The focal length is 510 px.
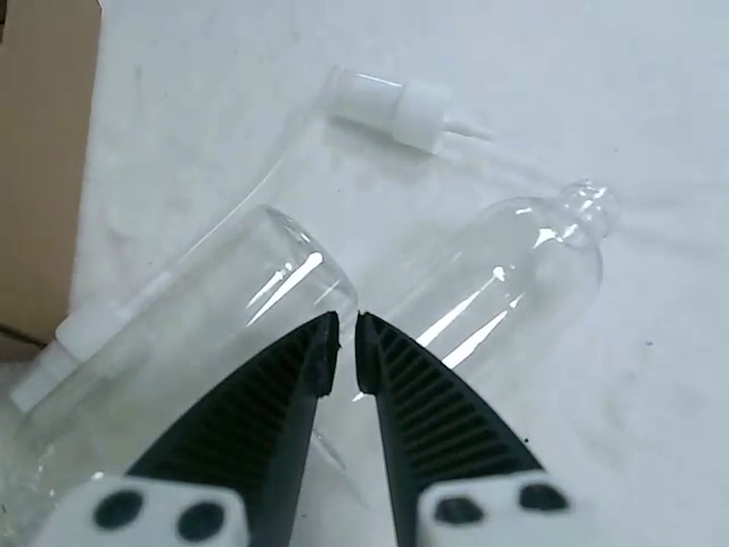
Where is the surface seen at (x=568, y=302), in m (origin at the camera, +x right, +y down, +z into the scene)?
(0.077, 0.011, 0.205)

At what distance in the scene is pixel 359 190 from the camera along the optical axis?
22.1 centimetres

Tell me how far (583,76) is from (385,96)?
0.096m

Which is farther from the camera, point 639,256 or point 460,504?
point 639,256

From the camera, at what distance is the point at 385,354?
121mm

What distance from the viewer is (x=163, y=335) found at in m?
0.193

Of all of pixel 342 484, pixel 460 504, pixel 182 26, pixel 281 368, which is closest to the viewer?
pixel 460 504

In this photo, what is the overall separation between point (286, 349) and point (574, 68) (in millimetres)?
202

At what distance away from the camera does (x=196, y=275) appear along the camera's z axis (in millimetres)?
203

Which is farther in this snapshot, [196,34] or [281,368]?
[196,34]

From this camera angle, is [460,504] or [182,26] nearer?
[460,504]

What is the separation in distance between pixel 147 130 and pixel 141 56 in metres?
0.042

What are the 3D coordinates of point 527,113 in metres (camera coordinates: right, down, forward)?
(0.070, -0.073, 0.234)

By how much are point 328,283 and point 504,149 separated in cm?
9.9

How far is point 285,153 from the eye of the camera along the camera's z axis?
227 millimetres

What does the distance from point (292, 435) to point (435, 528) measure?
41 mm

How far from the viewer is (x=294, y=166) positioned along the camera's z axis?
0.738ft

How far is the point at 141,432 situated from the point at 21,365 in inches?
2.05

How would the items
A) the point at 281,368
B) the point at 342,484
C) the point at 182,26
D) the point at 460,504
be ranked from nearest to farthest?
1. the point at 460,504
2. the point at 281,368
3. the point at 342,484
4. the point at 182,26

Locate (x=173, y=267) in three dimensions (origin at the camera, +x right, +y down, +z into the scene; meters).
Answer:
(-0.080, -0.003, 0.206)

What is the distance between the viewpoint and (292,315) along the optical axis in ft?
0.643

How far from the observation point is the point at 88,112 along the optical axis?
23.1 cm

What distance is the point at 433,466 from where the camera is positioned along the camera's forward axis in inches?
3.46
